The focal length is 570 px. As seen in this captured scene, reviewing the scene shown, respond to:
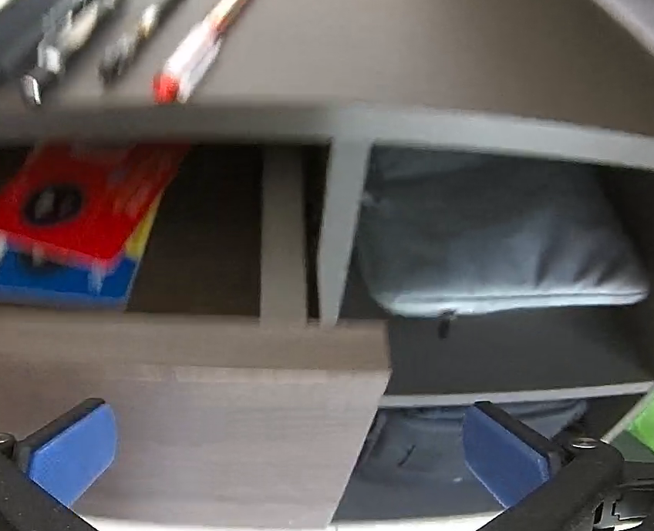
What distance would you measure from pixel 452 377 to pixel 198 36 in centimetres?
34.4

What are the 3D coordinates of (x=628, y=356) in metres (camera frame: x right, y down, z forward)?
(0.297, 0.086, 0.504)

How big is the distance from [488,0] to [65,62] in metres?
0.26

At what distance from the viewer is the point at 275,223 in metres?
0.26

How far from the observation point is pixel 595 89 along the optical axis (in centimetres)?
26.5

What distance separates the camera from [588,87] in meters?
0.27

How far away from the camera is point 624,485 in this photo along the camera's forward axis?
79 mm

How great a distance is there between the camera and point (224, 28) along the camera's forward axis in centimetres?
25.9

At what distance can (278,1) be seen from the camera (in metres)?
0.29

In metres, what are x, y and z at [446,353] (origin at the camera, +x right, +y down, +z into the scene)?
(0.102, 0.075, 0.482)

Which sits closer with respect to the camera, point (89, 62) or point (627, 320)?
point (89, 62)

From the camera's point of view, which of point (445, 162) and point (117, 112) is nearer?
point (117, 112)

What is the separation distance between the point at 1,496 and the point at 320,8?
283 millimetres

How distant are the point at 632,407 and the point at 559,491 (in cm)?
54.6

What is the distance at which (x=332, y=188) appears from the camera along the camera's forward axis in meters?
0.27

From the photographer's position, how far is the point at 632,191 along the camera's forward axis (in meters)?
0.53

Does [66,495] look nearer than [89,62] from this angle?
Yes

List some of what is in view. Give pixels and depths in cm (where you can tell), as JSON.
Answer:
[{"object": "drawer", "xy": [200, 361]}, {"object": "blue book", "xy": [62, 277]}, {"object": "grey-blue pouch", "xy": [493, 246], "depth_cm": 49.7}, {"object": "bright red book", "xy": [85, 207]}]
